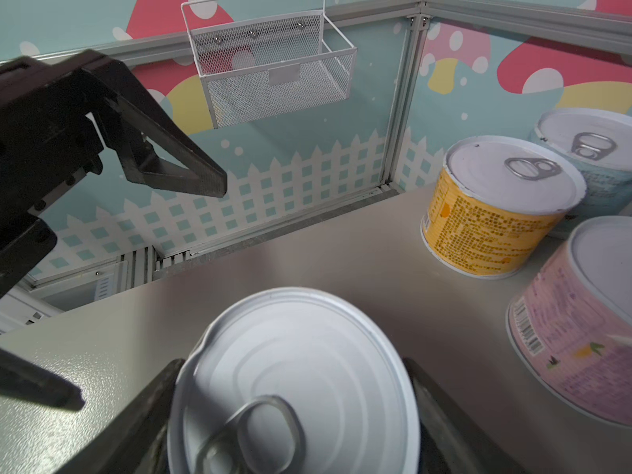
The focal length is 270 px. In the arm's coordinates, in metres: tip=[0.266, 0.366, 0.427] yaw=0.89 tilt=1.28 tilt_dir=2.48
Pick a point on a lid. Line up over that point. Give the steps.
Lid: at (297, 381)
Spot straight below the gripper: (289, 378)
Gap right in the image ≈ 0.003 m
Gap up in the image ≈ -0.005 m
Image right, in the arm's axes = (cos(yaw), sin(yaw)) = (cos(0.89), sin(0.89)) = (0.629, 0.777)
Image up, in the arm's axes = (-sin(yaw), cos(yaw)) = (-0.777, 0.629)
Move = gap right × image right + gap up × image up = 0.003 × (0.629, 0.777) + (-0.005) × (-0.777, 0.629) = (0.006, -0.001) m
Target = tip + move = (0.266, 0.366) + (0.006, -0.001) = (0.272, 0.365) m
Distance to move = √(0.006² + (-0.001)²) = 0.006 m
Already lined up (within 0.02 m)? 0.006 < 0.02, so yes
